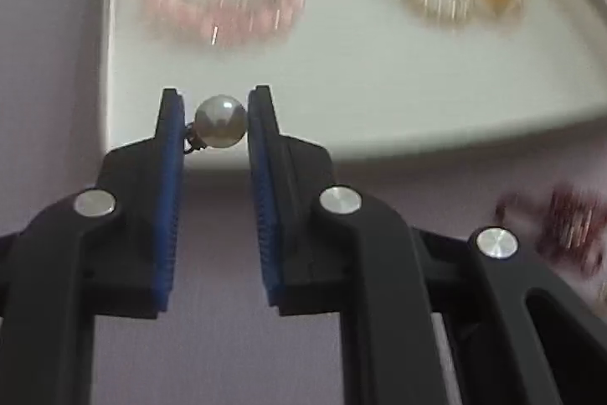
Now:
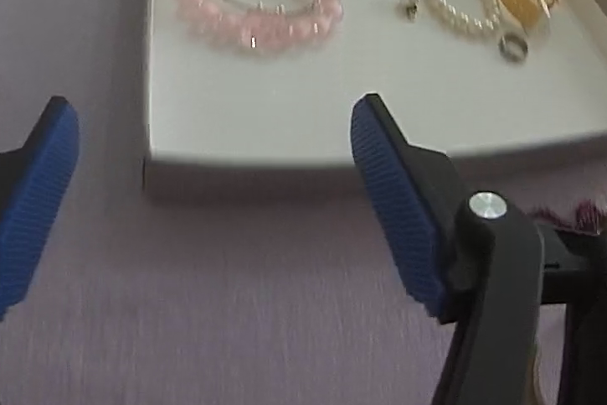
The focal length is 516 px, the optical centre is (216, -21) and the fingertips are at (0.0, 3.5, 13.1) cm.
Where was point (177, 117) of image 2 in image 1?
[137, 114]
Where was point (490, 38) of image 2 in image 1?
[461, 21]
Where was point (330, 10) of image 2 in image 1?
[292, 0]
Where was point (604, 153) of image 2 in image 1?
[581, 134]
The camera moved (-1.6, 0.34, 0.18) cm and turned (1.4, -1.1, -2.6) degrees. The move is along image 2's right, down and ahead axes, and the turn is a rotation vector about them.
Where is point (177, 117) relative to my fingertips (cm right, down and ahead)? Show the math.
Same point in image 1: (137, 114)
Lens distortion: small
Without the rotation = (137, 114) rotated by (-1.4, 1.1, 2.6) degrees = (140, 124)
Parallax in x = 140 − 177 = -37 px
Pixels from centre = 140 − 216 = -76 px
Depth = (focal length × move right − pixels from centre × move ahead) / parallax = (516 × (-1.6) − (-76) × 0.18) / (-37) = (-825.6 − (-13.68)) / (-37) = -811.92 / (-37) = 21.9 cm
Right of the camera ≈ -1.7 cm
Down from the camera ≈ 6.1 cm
From the fingertips = (right, down, depth) − fingertips = (-1.7, 6.1, 21.9) − (0.0, 3.5, 13.1) = (-1.7, 2.6, 8.8) cm
Would closing now pinch that exact spot? no
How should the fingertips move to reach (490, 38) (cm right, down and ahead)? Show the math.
Same point in image 1: (461, 21)
Lens distortion: too large to triangulate
Depth by eye ≈ 29.3 cm
Right of the camera ≈ 17.4 cm
Down from the camera ≈ 3.8 cm
From the fingertips = (right, down, depth) − fingertips = (17.4, 3.8, 29.3) − (0.0, 3.5, 13.1) = (17.4, 0.3, 16.2) cm
Would closing now pinch that exact spot? no
